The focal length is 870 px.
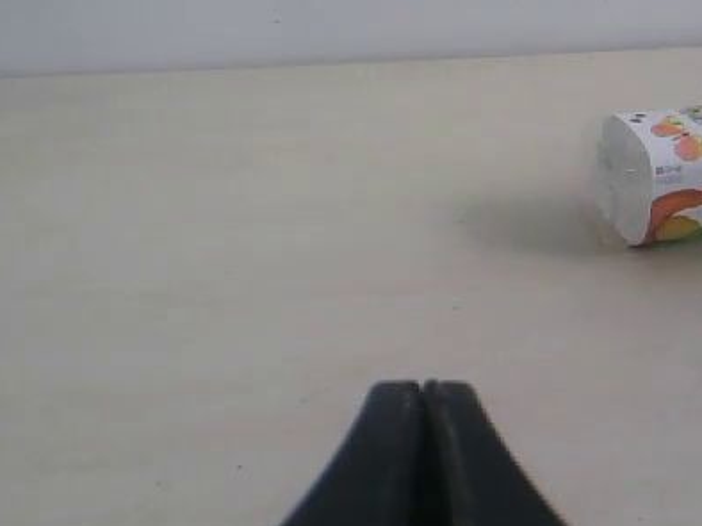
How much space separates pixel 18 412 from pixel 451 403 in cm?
31.6

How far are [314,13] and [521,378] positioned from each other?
0.375 meters

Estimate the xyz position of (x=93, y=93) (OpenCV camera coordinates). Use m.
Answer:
(-0.184, -0.122, 0.645)

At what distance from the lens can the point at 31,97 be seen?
0.647 meters

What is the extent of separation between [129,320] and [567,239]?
0.733 feet

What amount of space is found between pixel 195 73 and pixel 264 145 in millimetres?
134

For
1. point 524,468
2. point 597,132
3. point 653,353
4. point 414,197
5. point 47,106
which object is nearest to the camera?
point 524,468

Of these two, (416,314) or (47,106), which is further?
(47,106)

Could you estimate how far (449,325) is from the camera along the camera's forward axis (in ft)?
1.334

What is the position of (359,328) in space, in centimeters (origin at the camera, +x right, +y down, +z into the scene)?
(0.4, 3.1, 41.1)

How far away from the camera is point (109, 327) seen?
0.427 metres

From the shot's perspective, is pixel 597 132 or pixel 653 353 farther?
pixel 597 132

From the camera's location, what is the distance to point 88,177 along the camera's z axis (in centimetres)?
54.4

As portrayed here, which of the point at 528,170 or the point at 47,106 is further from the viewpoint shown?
the point at 47,106

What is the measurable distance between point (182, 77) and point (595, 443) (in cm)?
44.0

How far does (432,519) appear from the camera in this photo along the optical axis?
0.098m

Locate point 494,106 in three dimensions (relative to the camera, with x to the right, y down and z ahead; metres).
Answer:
(0.099, -0.108, 0.593)

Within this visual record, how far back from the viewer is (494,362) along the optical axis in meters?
0.384

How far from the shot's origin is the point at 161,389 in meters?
0.390

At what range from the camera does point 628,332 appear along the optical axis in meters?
0.392

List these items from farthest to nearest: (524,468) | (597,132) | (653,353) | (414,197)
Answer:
(414,197) > (597,132) > (653,353) > (524,468)

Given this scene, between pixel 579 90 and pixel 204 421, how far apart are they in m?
0.375

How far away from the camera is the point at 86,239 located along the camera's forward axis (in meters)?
0.490
